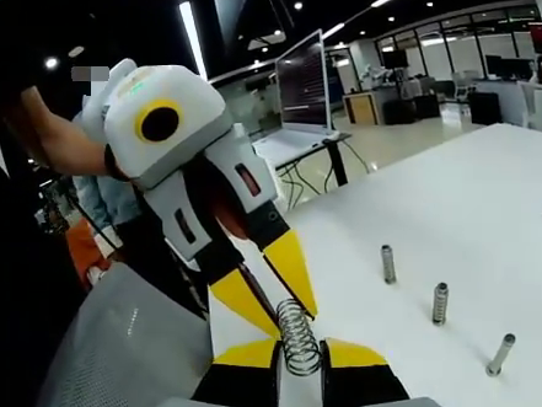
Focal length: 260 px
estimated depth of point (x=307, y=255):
17.2 in
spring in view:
yes
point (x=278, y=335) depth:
4.9 in
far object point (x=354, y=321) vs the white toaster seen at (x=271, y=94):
no white toaster in this image
